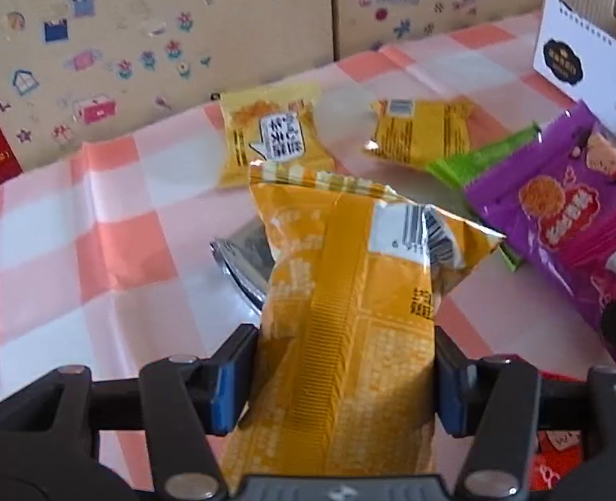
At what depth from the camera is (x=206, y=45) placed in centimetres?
33.5

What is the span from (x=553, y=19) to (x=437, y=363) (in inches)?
11.45

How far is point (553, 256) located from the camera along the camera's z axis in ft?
0.676

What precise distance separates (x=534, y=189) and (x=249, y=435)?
0.564 ft

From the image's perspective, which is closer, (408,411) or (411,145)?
(408,411)

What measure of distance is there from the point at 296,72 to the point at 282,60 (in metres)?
0.018

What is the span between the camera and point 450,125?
0.282m

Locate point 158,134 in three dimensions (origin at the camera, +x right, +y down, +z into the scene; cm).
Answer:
(-10.6, -8.0, 34.1)

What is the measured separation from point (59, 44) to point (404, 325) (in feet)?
0.962

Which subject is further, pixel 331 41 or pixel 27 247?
pixel 331 41

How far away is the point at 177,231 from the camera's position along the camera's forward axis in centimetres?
27.3

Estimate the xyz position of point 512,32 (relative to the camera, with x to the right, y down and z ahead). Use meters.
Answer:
(0.181, -0.193, 0.398)

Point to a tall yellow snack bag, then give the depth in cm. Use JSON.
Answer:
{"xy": [348, 304], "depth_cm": 11.8}

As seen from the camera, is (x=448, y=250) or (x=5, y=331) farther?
(x=5, y=331)

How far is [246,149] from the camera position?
0.299 meters

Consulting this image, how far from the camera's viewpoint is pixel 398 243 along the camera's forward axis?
125 millimetres

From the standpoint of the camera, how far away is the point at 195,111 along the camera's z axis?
35.5 centimetres

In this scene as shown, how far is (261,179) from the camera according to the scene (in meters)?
0.150
